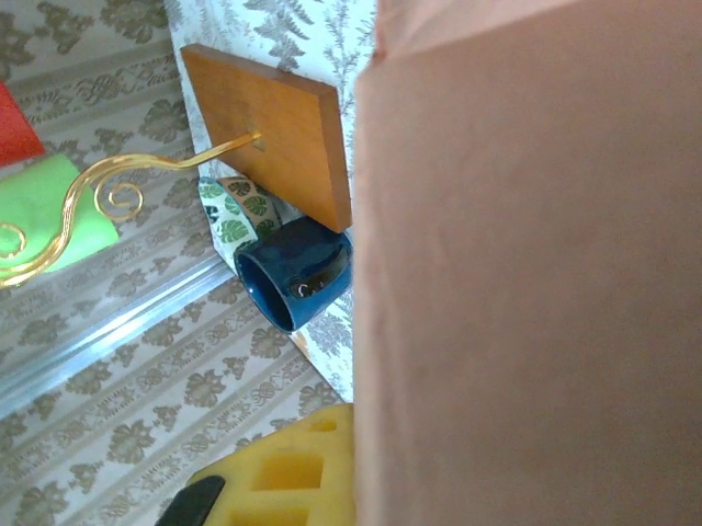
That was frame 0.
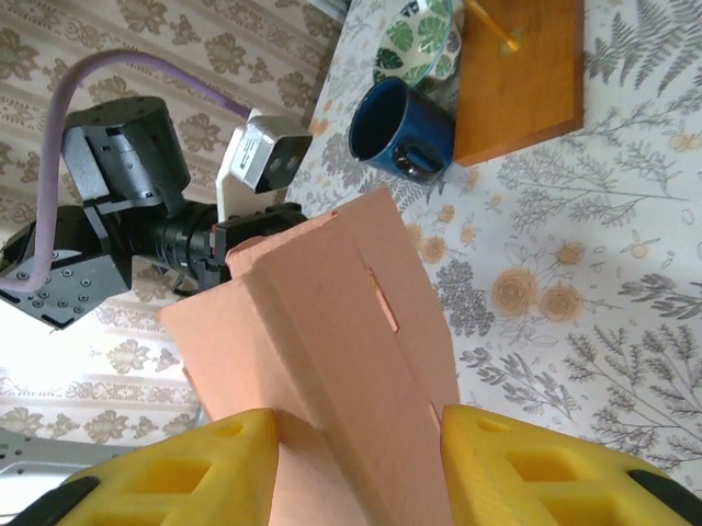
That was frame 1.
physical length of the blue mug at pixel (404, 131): 11.6 cm
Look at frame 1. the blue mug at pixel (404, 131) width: 8.1 cm
